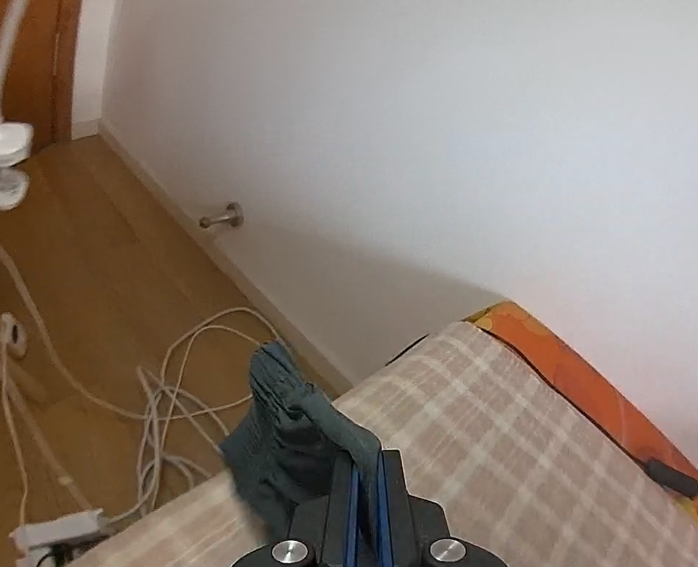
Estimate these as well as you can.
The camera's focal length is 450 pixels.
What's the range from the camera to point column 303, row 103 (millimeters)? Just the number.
601

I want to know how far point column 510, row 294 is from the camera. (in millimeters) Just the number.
476

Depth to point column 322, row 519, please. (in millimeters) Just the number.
82

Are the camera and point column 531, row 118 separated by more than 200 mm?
Yes.

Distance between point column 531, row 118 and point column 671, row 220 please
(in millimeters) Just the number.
169

